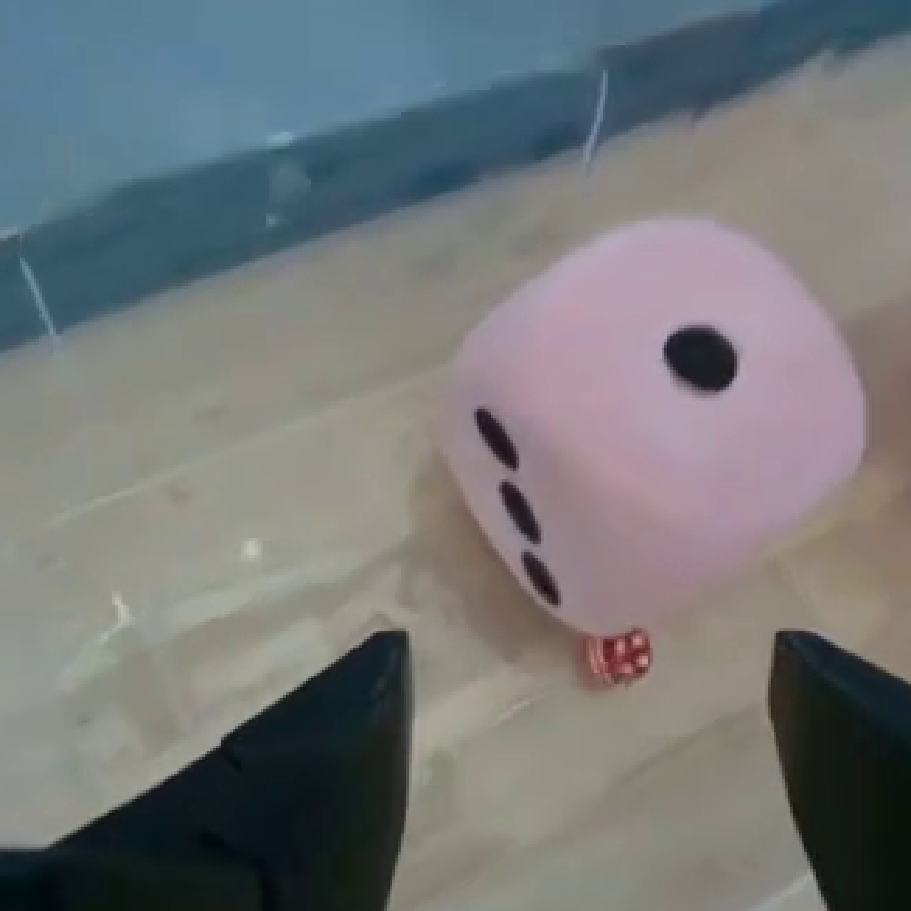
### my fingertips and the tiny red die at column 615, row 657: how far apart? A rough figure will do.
6 inches

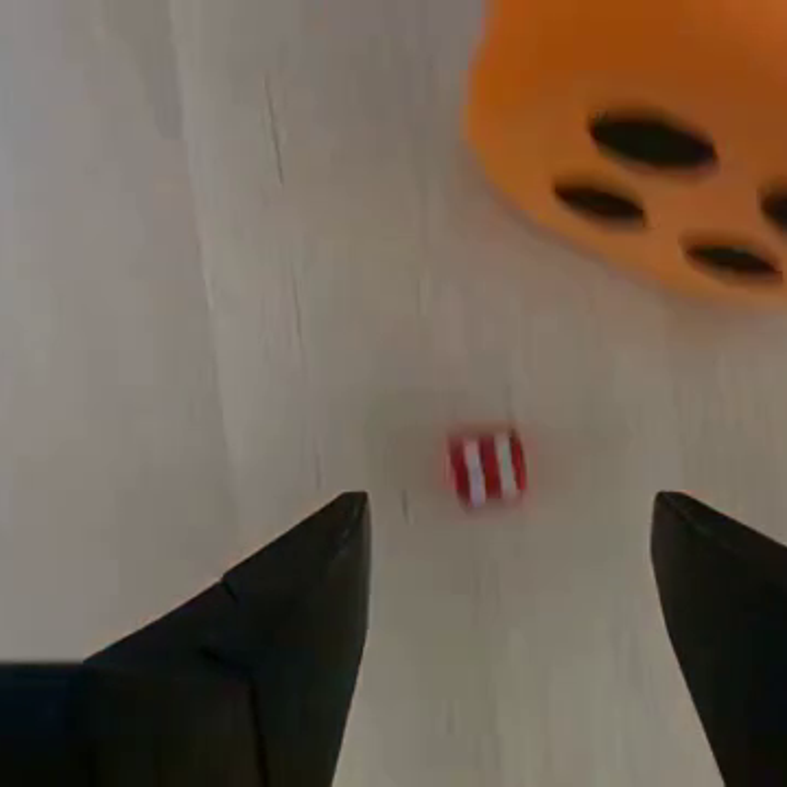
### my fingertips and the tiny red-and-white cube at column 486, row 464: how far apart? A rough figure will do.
2 inches

